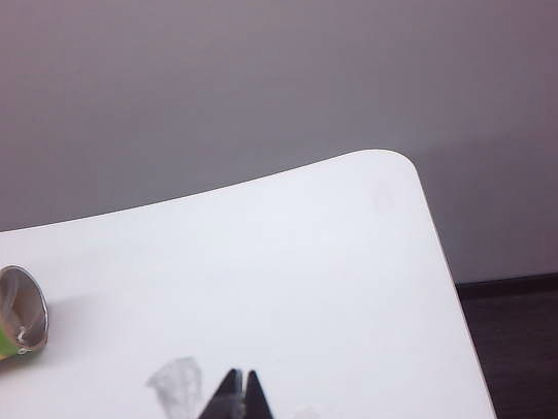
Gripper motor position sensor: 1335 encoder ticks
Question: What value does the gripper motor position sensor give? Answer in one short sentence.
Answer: The gripper motor position sensor reads 1335 encoder ticks.

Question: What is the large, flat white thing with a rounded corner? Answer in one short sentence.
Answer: It is a tabletop.

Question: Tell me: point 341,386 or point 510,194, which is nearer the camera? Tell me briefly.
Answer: Point 341,386, it seems.

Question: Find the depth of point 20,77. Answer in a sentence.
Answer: It's roughly 29.5 inches from the lens.

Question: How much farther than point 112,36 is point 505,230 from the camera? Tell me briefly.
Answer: About 10.6 inches further away.

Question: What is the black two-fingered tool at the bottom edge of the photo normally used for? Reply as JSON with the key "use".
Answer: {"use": "gripping and picking up objects"}

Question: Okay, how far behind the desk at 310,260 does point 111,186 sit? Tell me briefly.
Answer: Just about 20.1 inches.

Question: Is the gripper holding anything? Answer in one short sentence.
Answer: The gripper doesn't appear to be holding anything.

